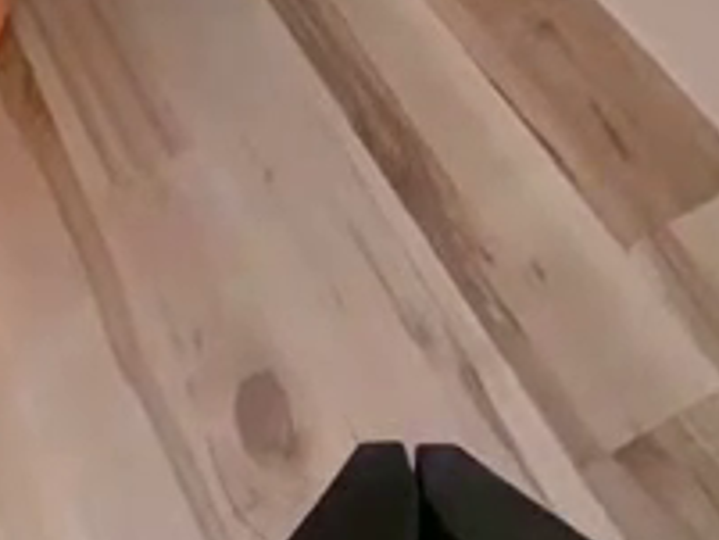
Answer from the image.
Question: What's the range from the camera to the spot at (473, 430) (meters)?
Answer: 0.31 m

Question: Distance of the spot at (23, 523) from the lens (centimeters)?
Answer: 33 cm

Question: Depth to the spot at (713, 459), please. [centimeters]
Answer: 29 cm

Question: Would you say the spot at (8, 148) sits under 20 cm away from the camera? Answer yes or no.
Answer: no

